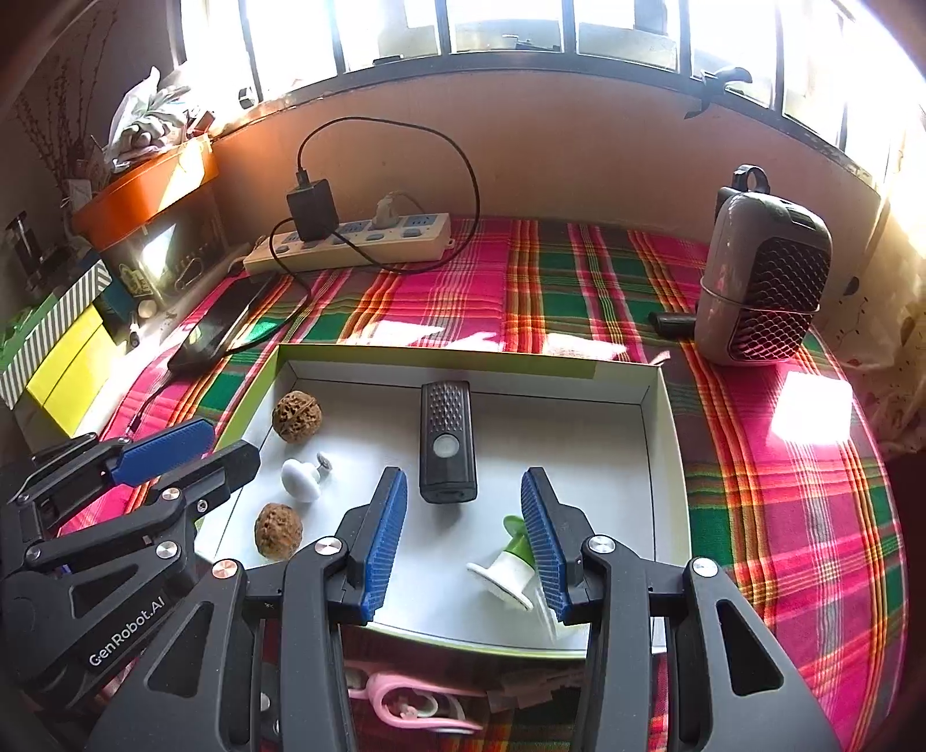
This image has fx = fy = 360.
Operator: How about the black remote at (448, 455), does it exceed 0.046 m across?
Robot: no
